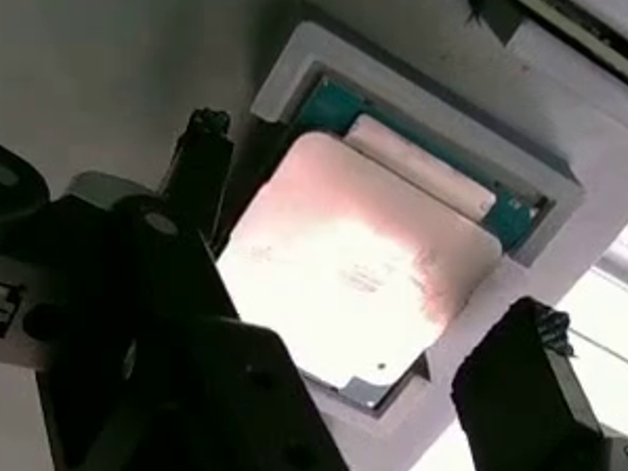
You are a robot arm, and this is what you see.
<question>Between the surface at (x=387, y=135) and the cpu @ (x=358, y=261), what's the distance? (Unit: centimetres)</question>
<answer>Around 2.3 cm.</answer>
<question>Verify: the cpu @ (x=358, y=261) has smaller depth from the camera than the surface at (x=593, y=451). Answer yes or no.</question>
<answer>No.</answer>
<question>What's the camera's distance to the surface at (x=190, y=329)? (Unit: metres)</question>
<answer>Around 0.090 m.</answer>
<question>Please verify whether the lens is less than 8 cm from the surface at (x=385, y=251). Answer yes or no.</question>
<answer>No.</answer>
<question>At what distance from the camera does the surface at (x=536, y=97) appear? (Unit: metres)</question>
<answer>Around 0.149 m.</answer>
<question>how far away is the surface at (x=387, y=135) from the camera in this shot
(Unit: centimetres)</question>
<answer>Around 14.1 cm.</answer>
